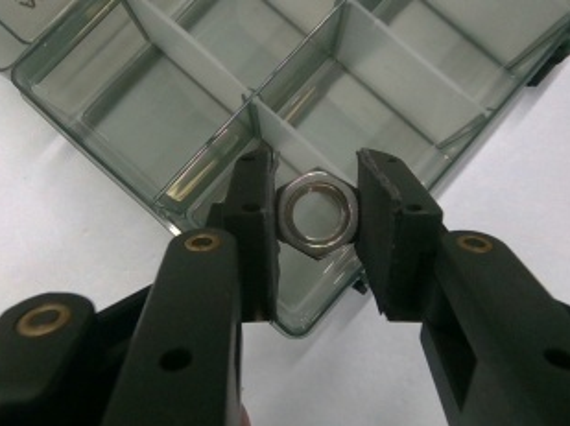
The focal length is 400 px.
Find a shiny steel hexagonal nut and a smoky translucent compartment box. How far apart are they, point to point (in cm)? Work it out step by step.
Shiny steel hexagonal nut: at (323, 242), depth ~ 10.2 cm
Smoky translucent compartment box: at (170, 82), depth ~ 17.2 cm
Offset in the image plane ~ 8.9 cm
Depth offset = 17.2 - 10.2 = 7.0 cm
Straight-line distance = sqrt(offset in the image plane**2 + depth offset**2) = sqrt(8.9**2 + 7.0**2) = 11.3 cm
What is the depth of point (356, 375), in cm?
16.4
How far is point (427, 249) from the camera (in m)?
0.083
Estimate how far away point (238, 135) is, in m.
0.152
